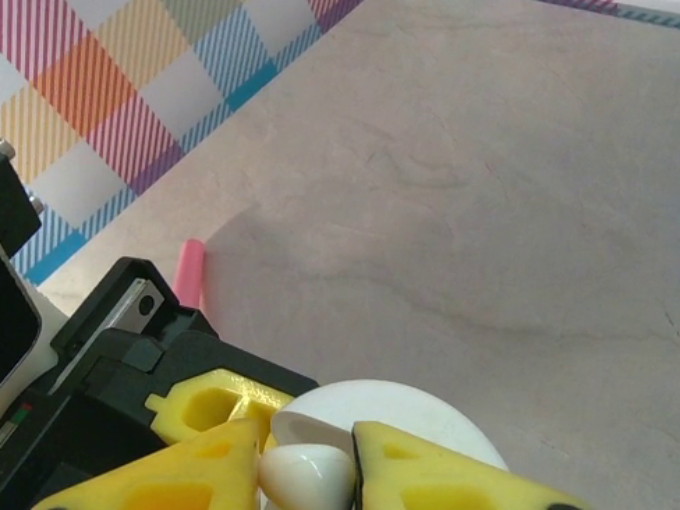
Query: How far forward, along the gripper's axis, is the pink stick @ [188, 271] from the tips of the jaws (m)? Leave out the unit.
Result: 0.39
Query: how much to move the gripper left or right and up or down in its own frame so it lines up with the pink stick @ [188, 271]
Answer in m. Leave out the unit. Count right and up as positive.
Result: -0.11, -0.18
